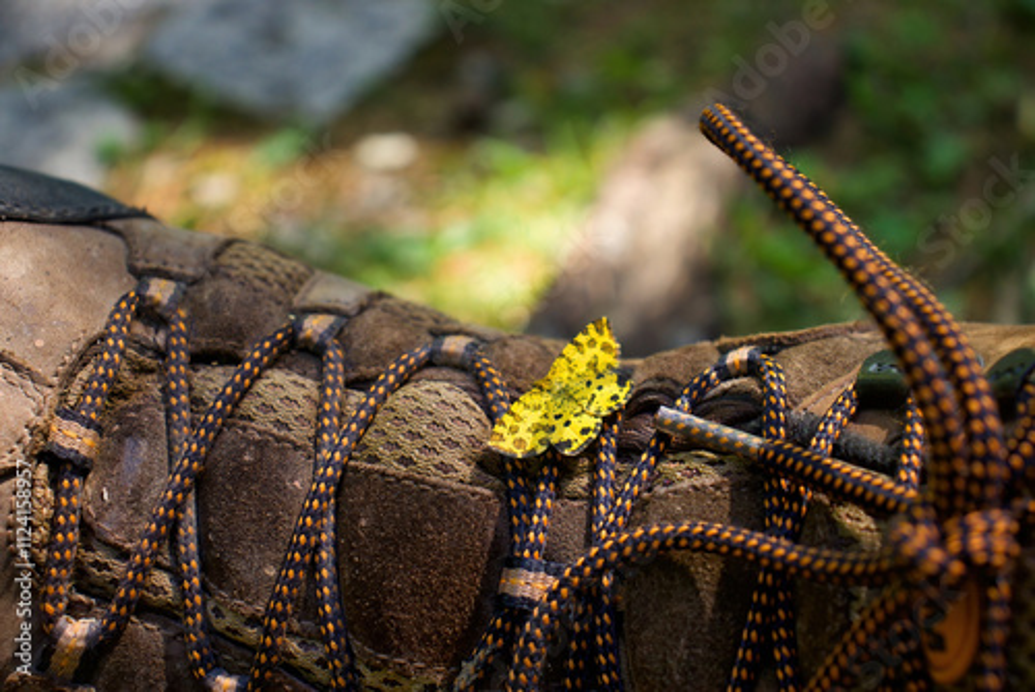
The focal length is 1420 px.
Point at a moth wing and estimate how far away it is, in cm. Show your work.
Pixel: (522, 425)
Edges: (506, 454), (545, 392)
Size in pixels = sqrt((545 - 506)**2 + (454 - 392)**2) = 73 px
Real size ~ 1.0 cm
Depth = focal length * real size / size in pixels = 1420 * 1.0 / 73 = 19.5 cm
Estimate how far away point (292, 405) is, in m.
0.213
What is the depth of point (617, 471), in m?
0.204
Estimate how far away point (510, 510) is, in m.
0.201
